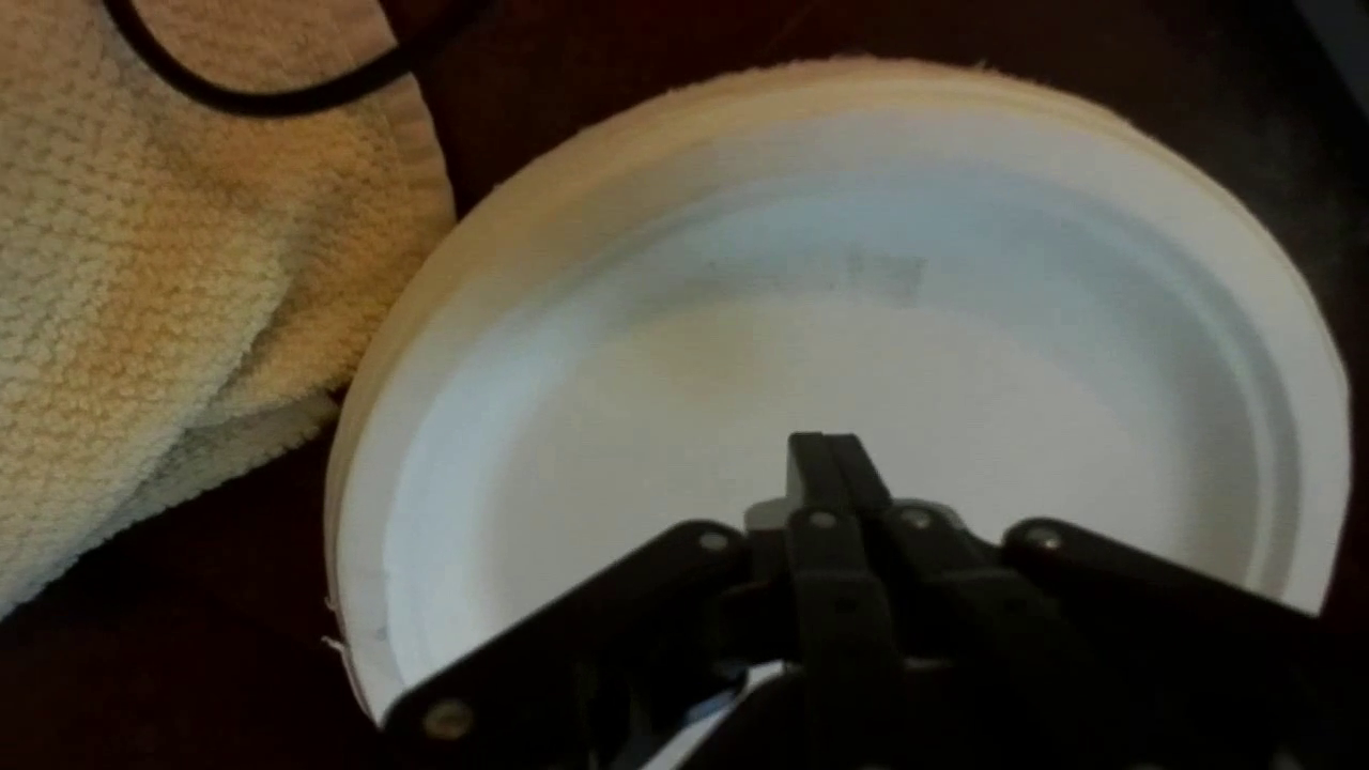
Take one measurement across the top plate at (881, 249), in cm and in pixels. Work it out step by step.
Real span ≈ 21.4 cm
Edges: (342, 418), (1314, 307)
Span in the image = √((1314 − 342)² + (418 − 307)²) = 978 px
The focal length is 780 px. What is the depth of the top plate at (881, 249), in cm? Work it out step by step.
Distance from the camera = focal length × real span ÷ span in the image = 780 × 21.4 ÷ 978 = 17.1 cm
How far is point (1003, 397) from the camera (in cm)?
19.5
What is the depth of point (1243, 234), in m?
0.162
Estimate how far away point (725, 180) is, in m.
0.154
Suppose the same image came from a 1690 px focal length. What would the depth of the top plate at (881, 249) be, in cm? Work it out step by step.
Distance from the camera = focal length × real span ÷ span in the image = 1690 × 21.4 ÷ 978 = 37.0 cm
